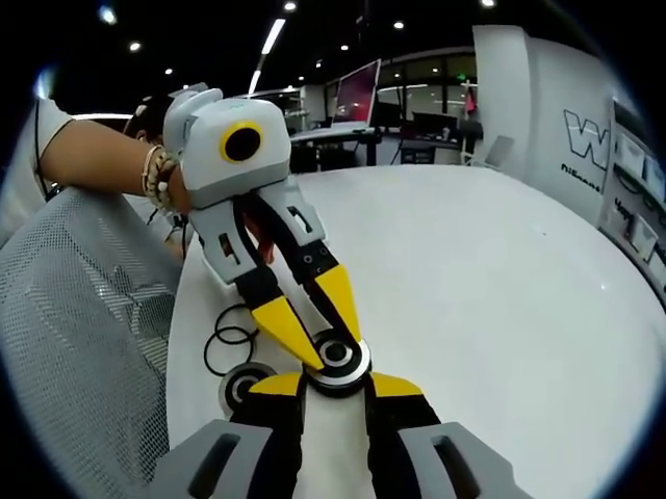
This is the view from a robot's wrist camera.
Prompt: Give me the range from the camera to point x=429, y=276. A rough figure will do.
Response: approx. 8in

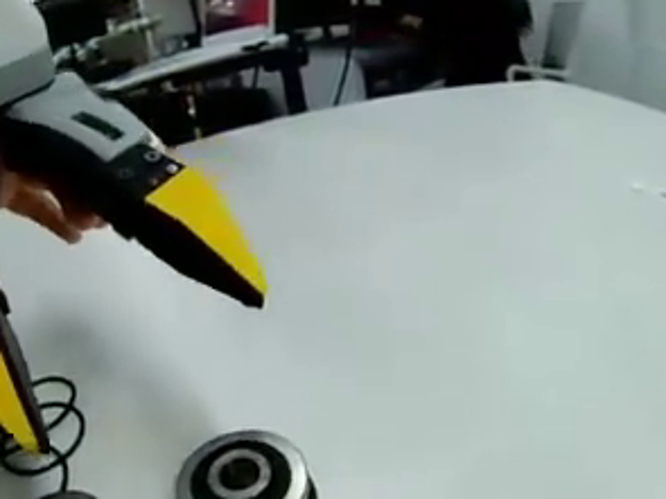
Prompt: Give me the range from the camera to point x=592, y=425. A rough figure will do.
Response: approx. 6in

